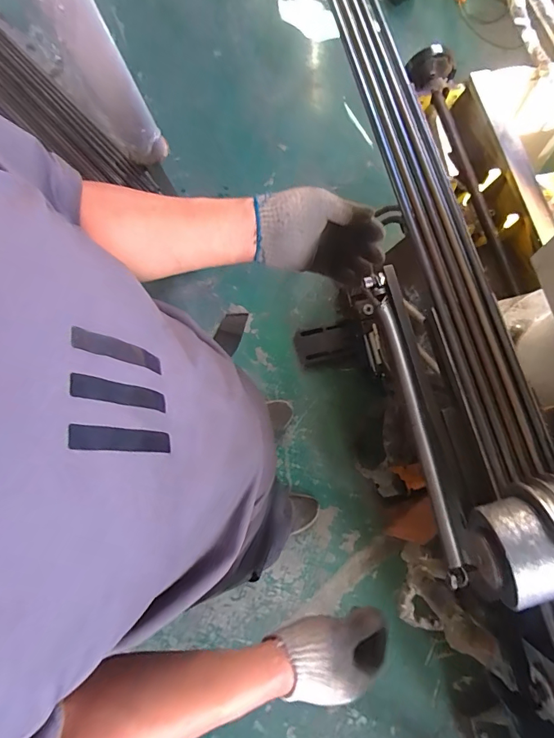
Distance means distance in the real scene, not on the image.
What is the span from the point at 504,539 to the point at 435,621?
3.358 ft

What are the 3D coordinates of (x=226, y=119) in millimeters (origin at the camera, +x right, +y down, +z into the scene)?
(-198, -1076, 1831)

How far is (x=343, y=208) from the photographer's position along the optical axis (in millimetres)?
484

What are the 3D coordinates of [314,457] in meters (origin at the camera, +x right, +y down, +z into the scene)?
(0.144, 0.300, 1.485)

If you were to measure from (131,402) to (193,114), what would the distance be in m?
1.955

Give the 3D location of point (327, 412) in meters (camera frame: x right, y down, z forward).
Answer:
(0.195, 0.149, 1.533)

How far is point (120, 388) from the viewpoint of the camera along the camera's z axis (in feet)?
0.912

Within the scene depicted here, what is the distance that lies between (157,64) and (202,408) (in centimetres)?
207.1

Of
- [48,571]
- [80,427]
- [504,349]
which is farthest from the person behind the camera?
[504,349]

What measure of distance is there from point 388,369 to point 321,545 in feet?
2.077

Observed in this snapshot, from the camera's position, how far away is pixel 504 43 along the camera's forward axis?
1673 mm

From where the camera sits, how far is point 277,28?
1.841m

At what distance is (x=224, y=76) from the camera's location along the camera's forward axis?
1851 mm

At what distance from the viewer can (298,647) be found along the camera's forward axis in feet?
1.561

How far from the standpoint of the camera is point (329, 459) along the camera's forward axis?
4.862 ft

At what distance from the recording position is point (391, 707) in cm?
133.0

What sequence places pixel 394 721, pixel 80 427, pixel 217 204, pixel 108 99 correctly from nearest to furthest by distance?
pixel 80 427, pixel 217 204, pixel 108 99, pixel 394 721

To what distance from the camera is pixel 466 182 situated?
106.5cm

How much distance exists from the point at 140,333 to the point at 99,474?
101 mm

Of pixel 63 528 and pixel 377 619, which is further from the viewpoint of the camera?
pixel 377 619

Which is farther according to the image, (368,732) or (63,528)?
(368,732)

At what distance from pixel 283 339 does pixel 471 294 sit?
1214 mm

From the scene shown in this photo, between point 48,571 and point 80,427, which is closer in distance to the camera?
point 48,571
